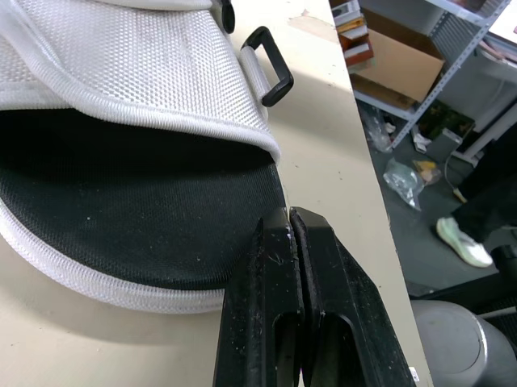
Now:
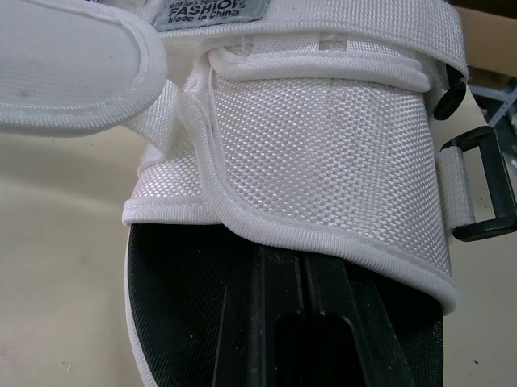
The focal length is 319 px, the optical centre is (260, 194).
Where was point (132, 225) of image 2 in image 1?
out of view
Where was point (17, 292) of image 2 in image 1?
out of view
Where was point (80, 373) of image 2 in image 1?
out of view
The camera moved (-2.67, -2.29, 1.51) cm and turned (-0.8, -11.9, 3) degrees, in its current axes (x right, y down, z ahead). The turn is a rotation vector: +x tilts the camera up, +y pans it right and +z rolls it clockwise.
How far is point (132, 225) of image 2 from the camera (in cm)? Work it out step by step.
Match in image 1: out of view, so can't triangulate
Depth by eye ~ 9.9 cm
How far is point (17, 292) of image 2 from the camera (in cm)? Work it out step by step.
Match in image 1: out of view, so can't triangulate
Depth by eye ~ 12.1 cm
